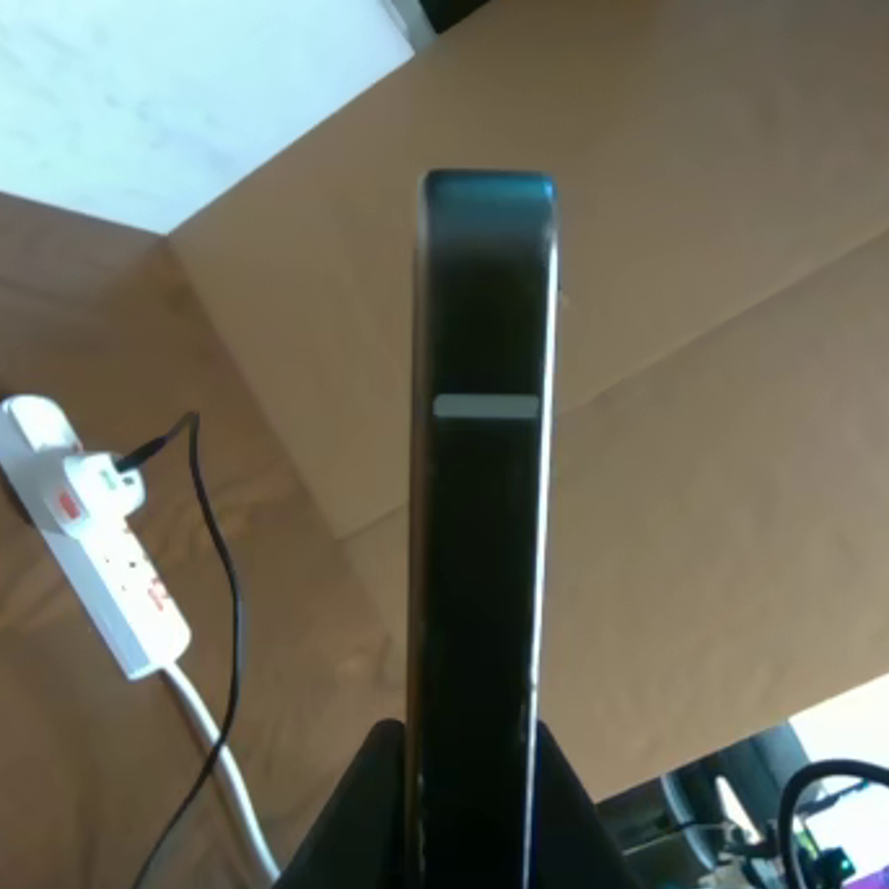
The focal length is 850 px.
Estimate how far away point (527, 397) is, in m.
0.064
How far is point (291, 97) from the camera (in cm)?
85.8
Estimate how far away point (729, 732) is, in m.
0.953
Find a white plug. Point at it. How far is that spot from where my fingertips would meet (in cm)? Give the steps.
Where the fingertips would meet: pixel (457, 766), depth: about 9.5 cm
White plug: pixel (76, 493), depth: about 54.2 cm
Forward = object depth - fingertip depth = 54.2 - 9.5 = 44.7 cm
Right of the fingertips: about -25.0 cm
Down from the fingertips: about -1.7 cm
Straight-line distance = sqrt(forward^2 + right^2 + down^2) = sqrt(44.7^2 + (-25.0)^2 + (-1.7)^2) = 51.2 cm
